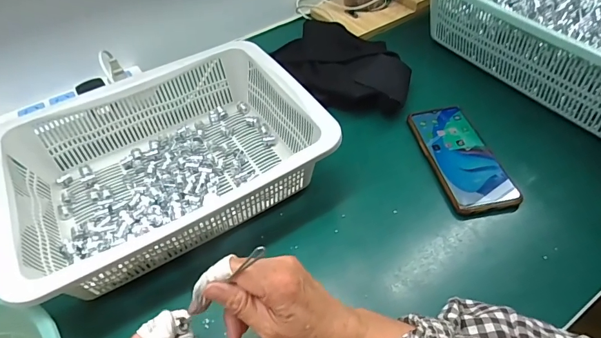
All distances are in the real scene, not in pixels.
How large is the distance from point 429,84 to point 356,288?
445 mm

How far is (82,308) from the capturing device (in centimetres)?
37.2

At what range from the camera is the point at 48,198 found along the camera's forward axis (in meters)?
0.454

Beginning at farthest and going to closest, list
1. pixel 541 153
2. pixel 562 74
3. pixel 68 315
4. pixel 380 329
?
pixel 541 153 → pixel 562 74 → pixel 68 315 → pixel 380 329

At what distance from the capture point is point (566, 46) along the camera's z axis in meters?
0.460

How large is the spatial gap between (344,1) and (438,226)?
49.8 cm

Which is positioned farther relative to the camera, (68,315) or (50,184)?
(50,184)

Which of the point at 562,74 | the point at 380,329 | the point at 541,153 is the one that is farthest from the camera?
the point at 541,153

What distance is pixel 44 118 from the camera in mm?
448

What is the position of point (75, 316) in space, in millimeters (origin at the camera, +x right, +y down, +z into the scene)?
(-214, 140, 369)

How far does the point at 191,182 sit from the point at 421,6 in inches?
20.76

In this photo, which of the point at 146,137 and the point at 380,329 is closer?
the point at 380,329

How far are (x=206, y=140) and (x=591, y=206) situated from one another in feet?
1.771

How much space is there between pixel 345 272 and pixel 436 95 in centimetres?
42.7

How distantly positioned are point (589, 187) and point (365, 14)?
1.497 ft

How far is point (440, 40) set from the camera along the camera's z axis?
644 millimetres

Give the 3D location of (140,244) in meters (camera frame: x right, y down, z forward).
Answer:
(-0.134, 0.063, 0.324)

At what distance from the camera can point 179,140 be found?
51.8 centimetres

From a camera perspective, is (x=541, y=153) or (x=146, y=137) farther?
(x=541, y=153)

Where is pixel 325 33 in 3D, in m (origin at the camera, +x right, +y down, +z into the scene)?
(0.038, -0.209, 0.598)

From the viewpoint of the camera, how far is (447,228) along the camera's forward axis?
41.7 cm

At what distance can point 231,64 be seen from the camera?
52.8 cm

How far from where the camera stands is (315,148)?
38.8cm
